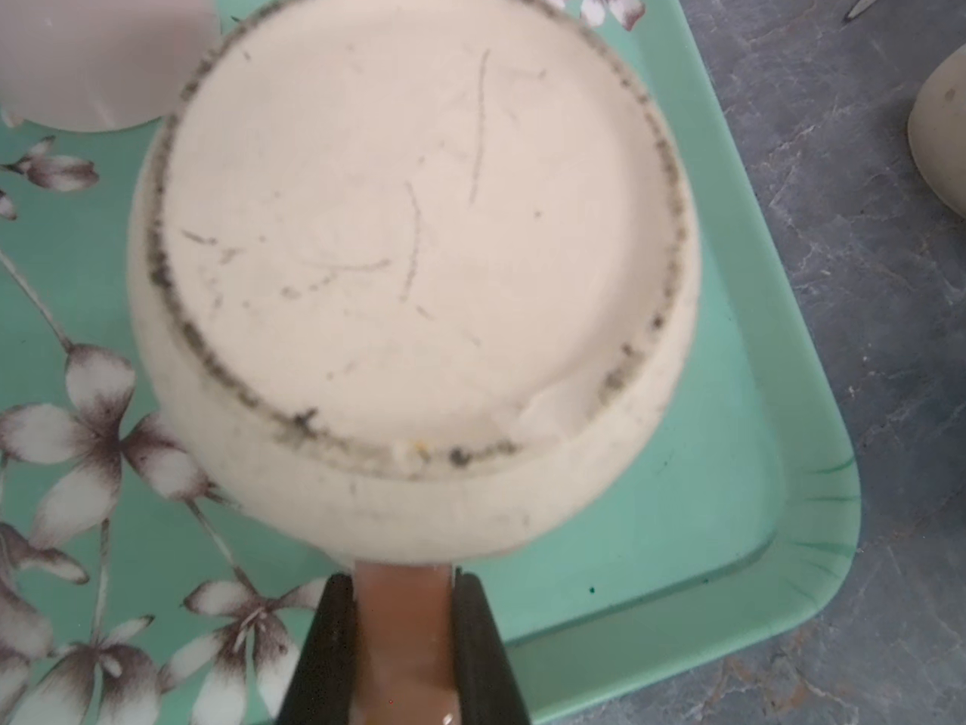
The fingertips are 0.057 m off the table.
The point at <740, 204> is 0.016 m above the table.
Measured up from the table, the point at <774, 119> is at 0.000 m.
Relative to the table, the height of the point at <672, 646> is 0.016 m.
